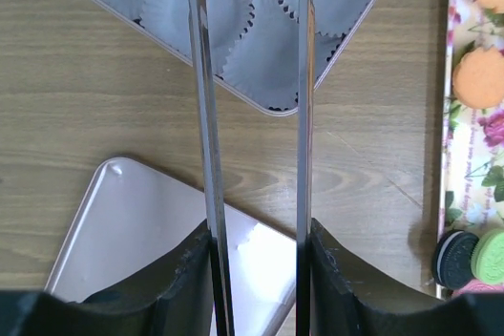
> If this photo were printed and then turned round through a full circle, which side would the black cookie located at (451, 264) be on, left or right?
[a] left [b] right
[b] right
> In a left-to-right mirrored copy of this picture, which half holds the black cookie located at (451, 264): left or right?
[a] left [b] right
[a] left
